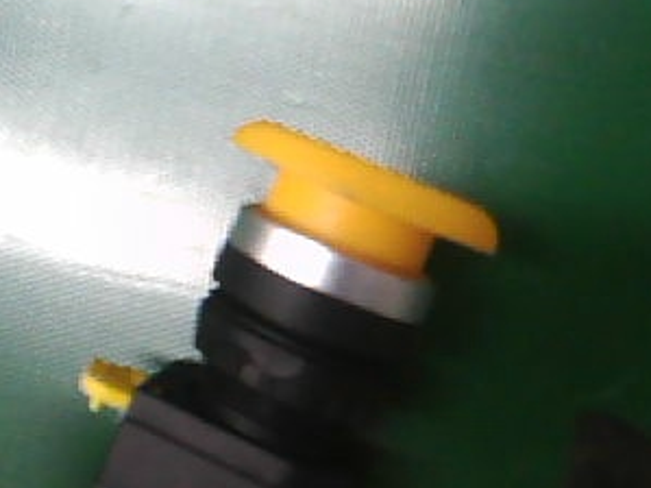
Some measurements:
Question: From where the camera stands, is the point at column 173, row 42 or the button seen at column 262, row 441 closer?
Answer: The button seen at column 262, row 441

Question: Check whether the point at column 318, row 186 lies at a greater depth than the point at column 201, row 175. Return a boolean.
Answer: False

Question: For this photo, is the point at column 140, row 225 or the point at column 364, row 391 closer to the camera?
Answer: The point at column 364, row 391

Question: How far does the camera sit from the point at column 3, row 306?
Answer: 17 centimeters

